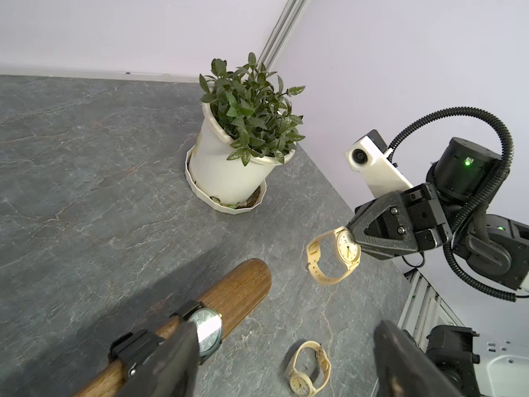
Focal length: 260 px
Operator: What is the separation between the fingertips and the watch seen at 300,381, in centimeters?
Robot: Approximately 32 centimeters
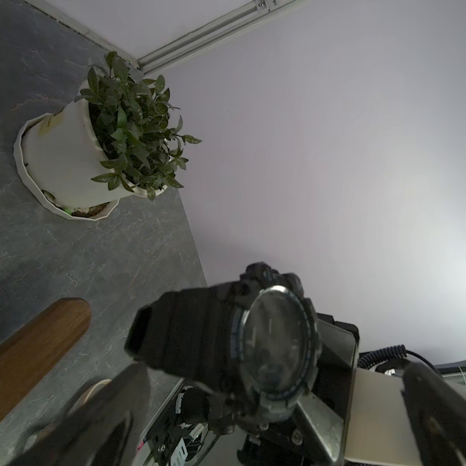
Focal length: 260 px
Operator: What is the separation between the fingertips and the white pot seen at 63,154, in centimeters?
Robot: Approximately 40 centimeters
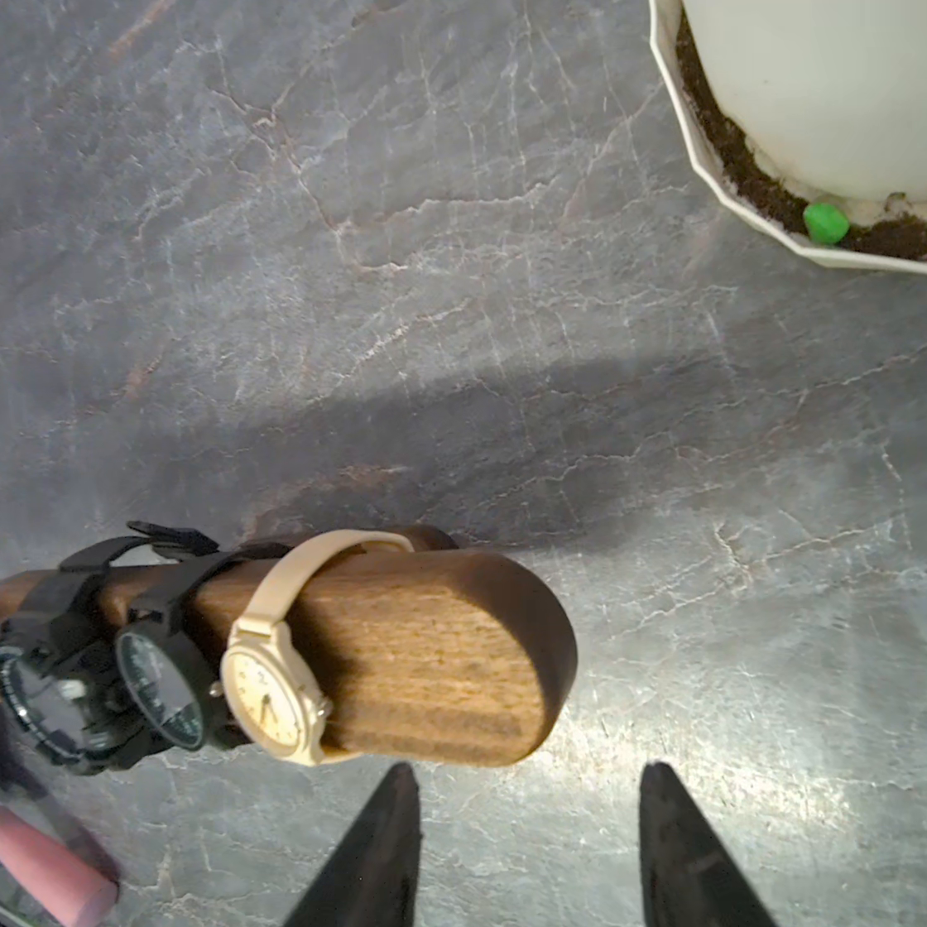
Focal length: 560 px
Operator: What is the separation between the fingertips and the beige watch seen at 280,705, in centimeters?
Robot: Approximately 8 centimeters
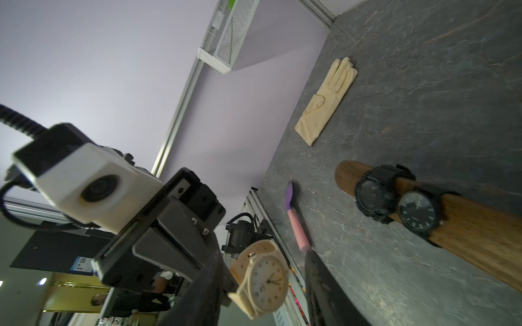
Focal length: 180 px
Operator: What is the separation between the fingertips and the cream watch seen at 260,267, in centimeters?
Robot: Approximately 3 centimeters
